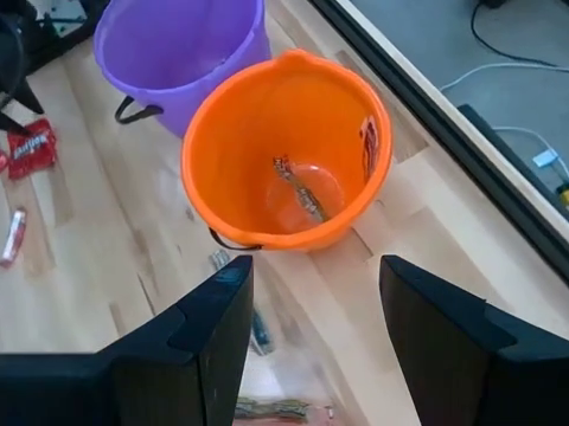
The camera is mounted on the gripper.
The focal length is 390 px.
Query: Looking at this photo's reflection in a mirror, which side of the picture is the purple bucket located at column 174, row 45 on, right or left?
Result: right
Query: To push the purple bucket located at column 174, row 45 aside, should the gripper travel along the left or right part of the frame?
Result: left
